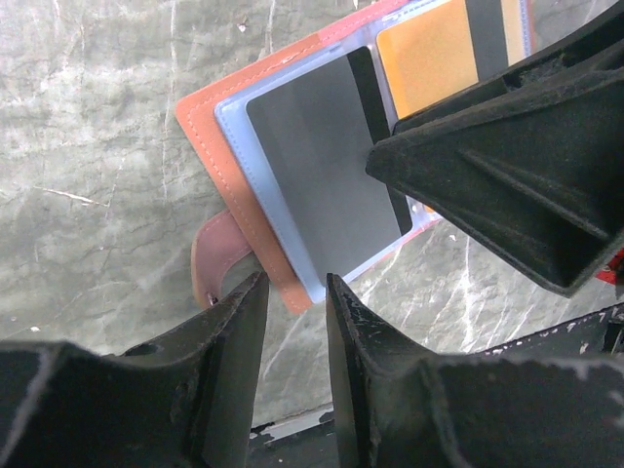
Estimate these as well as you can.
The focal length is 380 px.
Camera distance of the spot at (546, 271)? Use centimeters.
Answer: About 11.7 cm.
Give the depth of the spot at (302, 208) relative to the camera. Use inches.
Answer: About 6.1 in.
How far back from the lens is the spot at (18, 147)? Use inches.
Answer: About 4.5 in.
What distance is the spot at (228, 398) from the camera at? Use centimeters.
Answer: About 7.6 cm.
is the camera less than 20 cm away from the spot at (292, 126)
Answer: Yes.
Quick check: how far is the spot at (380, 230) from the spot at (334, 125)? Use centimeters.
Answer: About 5.3 cm.
